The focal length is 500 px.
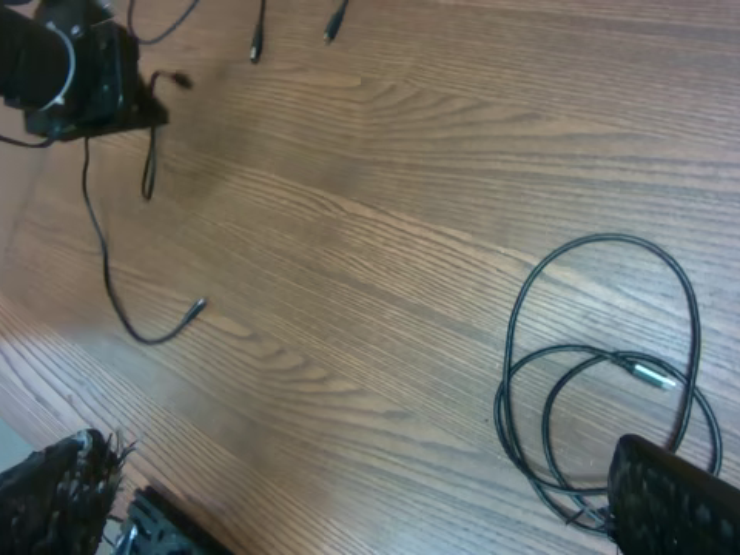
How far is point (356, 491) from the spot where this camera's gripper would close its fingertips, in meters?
0.385

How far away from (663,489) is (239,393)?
48.0 cm

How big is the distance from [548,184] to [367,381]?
0.233 metres

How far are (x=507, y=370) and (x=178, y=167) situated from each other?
0.446m

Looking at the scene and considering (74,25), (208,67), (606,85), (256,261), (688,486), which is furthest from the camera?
(208,67)

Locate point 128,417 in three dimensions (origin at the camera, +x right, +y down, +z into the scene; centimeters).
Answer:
(-27.8, 16.1, 57.4)

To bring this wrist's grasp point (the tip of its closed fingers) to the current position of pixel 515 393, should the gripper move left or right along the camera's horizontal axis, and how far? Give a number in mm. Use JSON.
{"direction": "right", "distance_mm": 118}

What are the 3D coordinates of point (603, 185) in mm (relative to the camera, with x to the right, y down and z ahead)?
(187, -73, 398)

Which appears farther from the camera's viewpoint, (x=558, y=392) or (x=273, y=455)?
(x=273, y=455)

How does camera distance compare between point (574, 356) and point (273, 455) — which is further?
point (273, 455)

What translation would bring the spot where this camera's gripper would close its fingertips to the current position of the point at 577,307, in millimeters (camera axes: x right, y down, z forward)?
(163, -11, 298)

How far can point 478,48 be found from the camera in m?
0.460

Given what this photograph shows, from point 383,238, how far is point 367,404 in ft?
0.505

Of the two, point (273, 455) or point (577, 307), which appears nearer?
point (577, 307)

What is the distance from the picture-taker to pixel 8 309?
27.62 inches

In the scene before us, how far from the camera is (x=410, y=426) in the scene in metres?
0.435

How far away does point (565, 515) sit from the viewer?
0.375 metres

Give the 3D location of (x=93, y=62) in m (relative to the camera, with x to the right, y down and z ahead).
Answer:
(-0.202, -0.157, 0.361)

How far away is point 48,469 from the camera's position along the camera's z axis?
76mm

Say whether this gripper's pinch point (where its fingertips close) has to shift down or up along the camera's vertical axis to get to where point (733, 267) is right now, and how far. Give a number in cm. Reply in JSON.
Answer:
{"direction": "up", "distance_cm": 4.2}

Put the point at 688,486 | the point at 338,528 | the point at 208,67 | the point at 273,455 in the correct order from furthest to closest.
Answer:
the point at 208,67, the point at 273,455, the point at 338,528, the point at 688,486

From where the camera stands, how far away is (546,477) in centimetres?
38.5

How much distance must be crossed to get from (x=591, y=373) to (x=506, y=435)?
8.2 centimetres

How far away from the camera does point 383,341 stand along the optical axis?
18.01 inches

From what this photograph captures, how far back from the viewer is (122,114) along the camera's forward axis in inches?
14.75

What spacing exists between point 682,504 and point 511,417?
1.123 feet

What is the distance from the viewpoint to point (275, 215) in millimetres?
529
